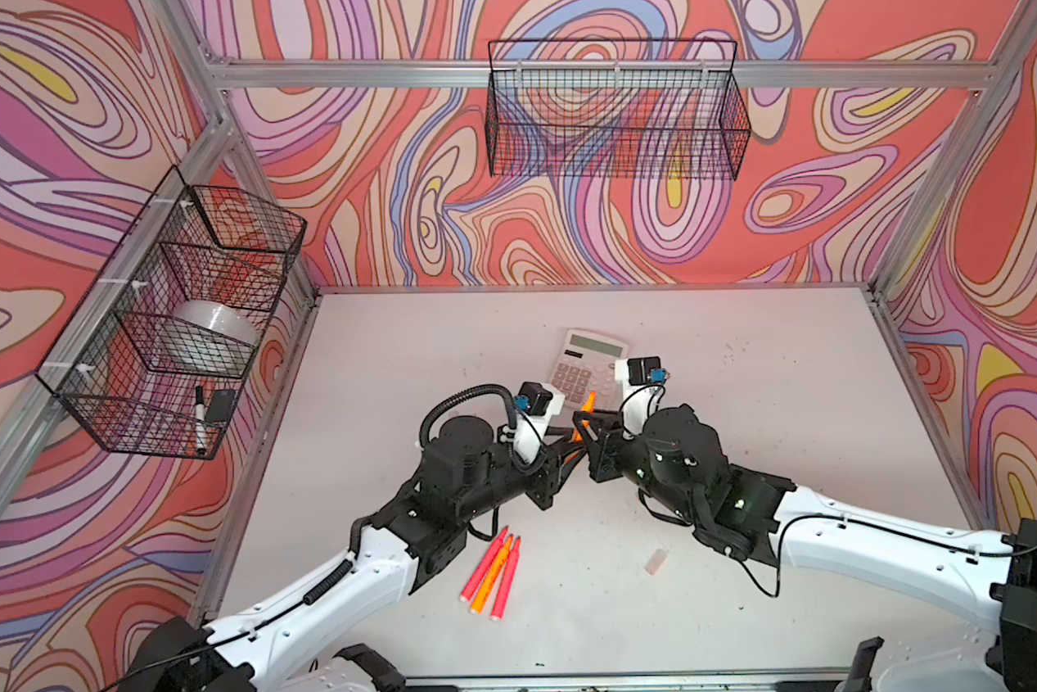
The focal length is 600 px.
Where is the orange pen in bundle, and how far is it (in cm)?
(500, 556), 86.9 cm
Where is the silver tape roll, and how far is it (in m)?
(204, 337), 0.710 m
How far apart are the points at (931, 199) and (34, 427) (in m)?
1.353
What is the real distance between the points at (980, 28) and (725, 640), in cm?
97.2
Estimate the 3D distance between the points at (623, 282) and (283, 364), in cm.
70.0
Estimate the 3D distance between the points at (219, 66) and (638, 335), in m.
0.810
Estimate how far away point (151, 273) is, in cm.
75.0
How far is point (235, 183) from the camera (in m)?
1.026
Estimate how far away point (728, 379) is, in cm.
111.5
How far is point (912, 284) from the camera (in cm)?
119.0
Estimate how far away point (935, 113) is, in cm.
100.5
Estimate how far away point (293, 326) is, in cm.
122.2
